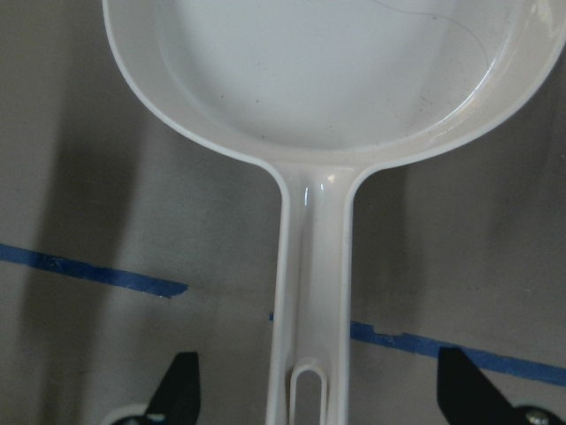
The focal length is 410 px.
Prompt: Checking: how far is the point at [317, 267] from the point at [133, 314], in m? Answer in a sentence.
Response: The distance from the point at [317, 267] to the point at [133, 314] is 0.136 m.

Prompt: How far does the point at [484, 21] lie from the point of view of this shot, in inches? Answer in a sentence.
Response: The point at [484, 21] sits 8.6 in from the camera.

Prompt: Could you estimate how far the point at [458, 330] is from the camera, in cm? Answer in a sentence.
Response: The point at [458, 330] lies at roughly 22.9 cm from the camera.

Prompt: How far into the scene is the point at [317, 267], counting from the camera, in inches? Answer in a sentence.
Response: The camera sees the point at [317, 267] at a depth of 6.7 in.

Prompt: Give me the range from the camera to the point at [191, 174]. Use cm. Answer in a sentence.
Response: From where the picture was taken, the point at [191, 174] is about 24.2 cm away.

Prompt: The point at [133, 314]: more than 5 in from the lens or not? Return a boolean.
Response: true

